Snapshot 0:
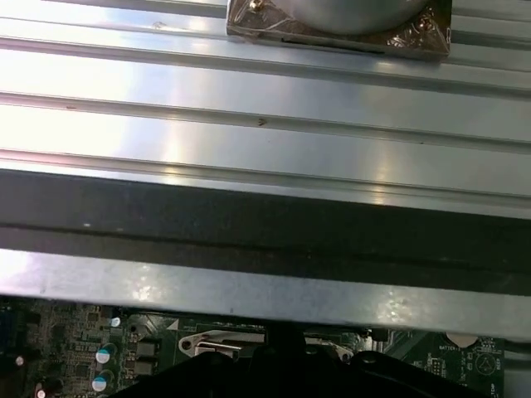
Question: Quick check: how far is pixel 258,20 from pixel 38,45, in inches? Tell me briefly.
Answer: About 6.2 inches apart.

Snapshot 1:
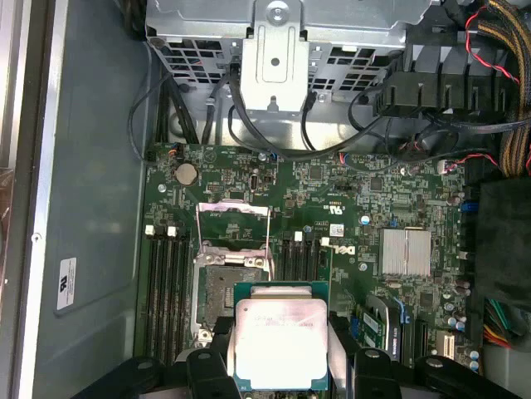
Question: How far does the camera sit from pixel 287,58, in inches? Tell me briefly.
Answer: Roughly 9.3 inches from the viewpoint.

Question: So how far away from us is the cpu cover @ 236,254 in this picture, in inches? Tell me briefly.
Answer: 11.9 inches from the camera.

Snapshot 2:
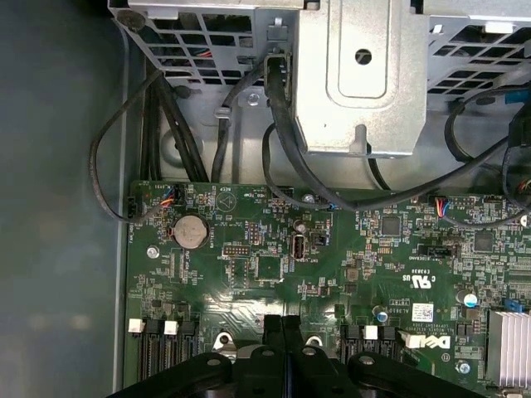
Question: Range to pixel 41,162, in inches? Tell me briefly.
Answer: 5.0 inches from the camera.

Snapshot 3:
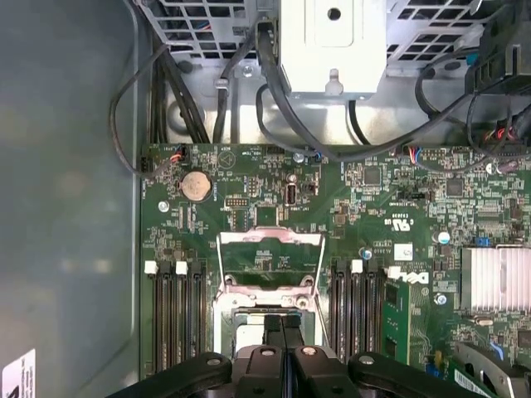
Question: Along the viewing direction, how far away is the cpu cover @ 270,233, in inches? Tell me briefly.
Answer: 8.9 inches.

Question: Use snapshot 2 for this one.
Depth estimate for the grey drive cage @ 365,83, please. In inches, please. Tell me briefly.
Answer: 4.7 inches.

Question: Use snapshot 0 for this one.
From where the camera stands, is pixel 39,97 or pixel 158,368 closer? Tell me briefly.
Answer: That's pixel 158,368.

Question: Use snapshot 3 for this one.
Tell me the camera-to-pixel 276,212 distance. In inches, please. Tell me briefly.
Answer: Depth: 9.1 inches.

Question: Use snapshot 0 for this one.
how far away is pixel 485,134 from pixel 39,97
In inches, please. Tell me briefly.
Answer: It's about 12.5 inches.

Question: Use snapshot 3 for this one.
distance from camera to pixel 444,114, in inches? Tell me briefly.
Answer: That's 8.3 inches.

